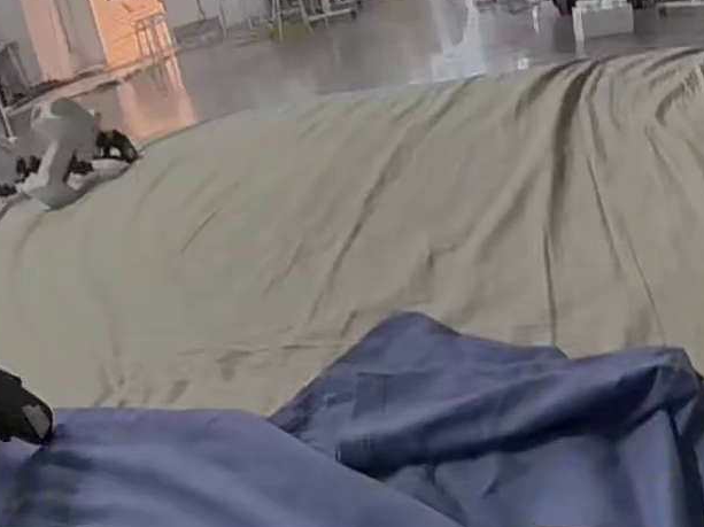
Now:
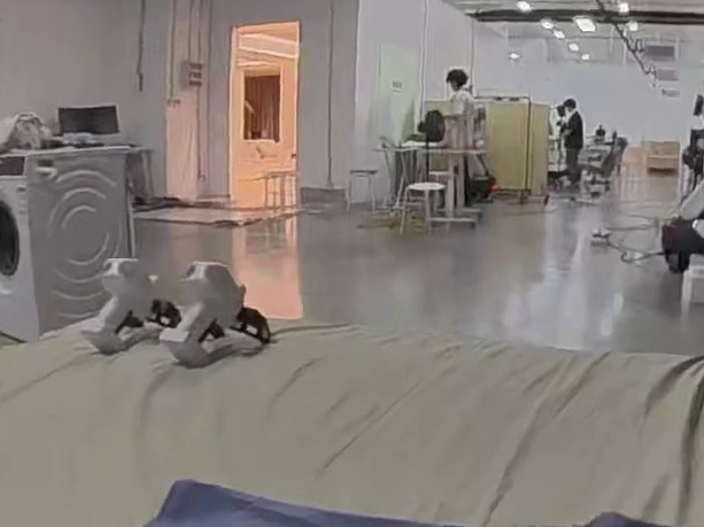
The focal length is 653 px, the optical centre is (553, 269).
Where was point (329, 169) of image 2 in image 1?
[196, 0]
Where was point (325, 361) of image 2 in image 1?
[188, 157]
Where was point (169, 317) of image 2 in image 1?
[34, 170]
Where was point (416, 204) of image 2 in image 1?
[291, 9]
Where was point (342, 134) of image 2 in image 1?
out of view
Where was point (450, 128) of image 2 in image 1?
out of view
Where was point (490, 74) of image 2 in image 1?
out of view
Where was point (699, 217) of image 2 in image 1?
out of view
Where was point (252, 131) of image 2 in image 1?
out of view
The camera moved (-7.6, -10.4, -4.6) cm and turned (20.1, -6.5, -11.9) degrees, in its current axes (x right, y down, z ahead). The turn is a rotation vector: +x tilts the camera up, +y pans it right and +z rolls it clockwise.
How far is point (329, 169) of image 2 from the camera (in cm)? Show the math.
In image 1: (196, 0)
Lens distortion: too large to triangulate
Depth by eye: about 726.2 cm
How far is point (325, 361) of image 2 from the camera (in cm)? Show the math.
In image 1: (188, 157)
Lens distortion: too large to triangulate
Depth by eye: about 113.0 cm
